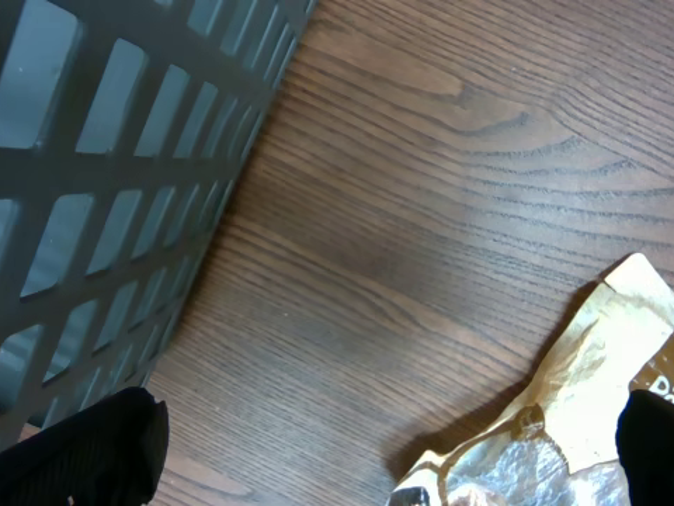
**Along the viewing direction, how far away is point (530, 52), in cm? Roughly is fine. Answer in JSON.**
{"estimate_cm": 24}

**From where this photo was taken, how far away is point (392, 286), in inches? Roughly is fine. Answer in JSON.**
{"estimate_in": 11}

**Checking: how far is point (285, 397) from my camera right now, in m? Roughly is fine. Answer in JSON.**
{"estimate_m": 0.29}

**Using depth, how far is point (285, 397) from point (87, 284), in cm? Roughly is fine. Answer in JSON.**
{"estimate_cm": 18}

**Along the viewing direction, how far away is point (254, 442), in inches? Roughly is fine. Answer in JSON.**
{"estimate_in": 12}

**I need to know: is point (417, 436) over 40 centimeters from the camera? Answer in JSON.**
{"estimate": false}

